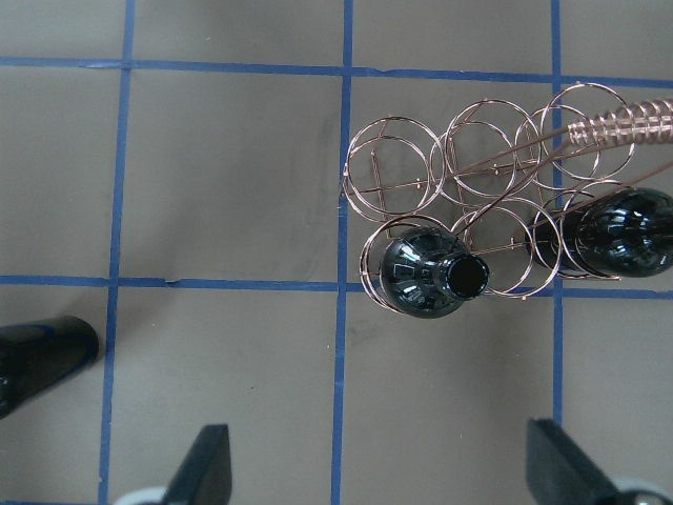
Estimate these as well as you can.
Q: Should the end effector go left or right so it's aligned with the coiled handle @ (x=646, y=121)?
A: The coiled handle @ (x=646, y=121)? right.
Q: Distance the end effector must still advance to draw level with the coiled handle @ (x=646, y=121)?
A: Close to 6.5 cm.
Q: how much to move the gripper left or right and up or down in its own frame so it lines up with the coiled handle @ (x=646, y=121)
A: You'd move 12.5 cm to the right and 11.2 cm up.
